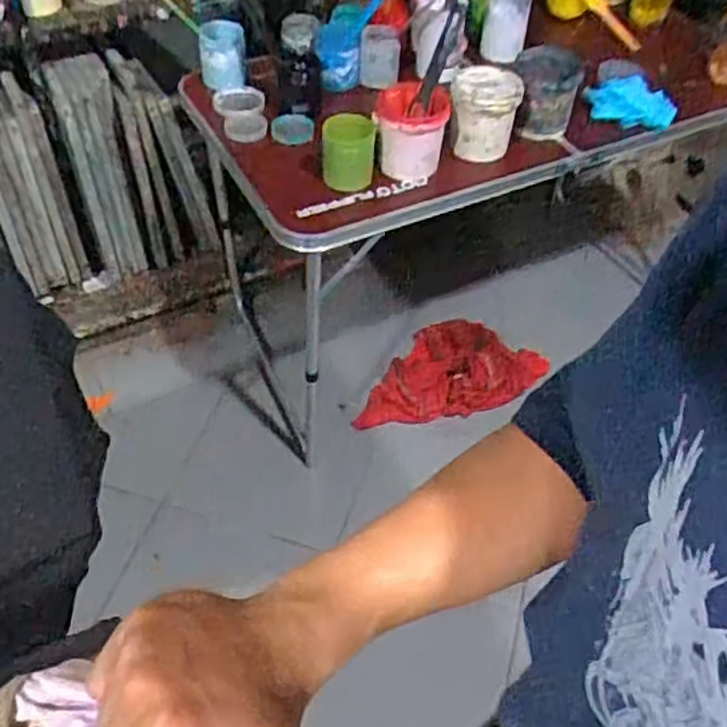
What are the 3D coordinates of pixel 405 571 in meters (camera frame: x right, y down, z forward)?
(0.023, 0.113, 0.420)

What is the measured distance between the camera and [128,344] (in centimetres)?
192.1

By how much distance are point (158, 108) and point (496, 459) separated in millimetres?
1286

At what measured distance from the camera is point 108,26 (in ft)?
5.105

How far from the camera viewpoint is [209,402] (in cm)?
175.3

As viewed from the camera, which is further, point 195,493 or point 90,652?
point 195,493

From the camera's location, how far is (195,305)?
199.2 cm

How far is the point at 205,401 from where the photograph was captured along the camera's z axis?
1.752 m

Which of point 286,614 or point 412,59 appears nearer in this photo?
point 286,614

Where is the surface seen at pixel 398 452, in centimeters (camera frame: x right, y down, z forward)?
(8.3, 20.8, 180.5)

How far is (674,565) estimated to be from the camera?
30.4 cm

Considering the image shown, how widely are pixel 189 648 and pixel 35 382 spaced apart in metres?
0.473

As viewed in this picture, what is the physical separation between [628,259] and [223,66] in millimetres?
1284

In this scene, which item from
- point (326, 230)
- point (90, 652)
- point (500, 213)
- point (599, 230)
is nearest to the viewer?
point (90, 652)

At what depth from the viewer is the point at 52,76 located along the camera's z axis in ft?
5.126

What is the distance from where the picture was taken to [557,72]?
4.574 ft

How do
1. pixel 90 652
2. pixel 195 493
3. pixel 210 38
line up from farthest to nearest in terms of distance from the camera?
pixel 195 493 → pixel 210 38 → pixel 90 652

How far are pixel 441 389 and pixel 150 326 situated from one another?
2.476ft

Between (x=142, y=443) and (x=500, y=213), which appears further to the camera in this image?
(x=500, y=213)

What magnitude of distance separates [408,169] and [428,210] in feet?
0.343

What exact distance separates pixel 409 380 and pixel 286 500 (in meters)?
0.402

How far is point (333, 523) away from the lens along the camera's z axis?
1.753 meters

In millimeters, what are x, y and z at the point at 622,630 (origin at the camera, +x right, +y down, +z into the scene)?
(117, 121, 349)
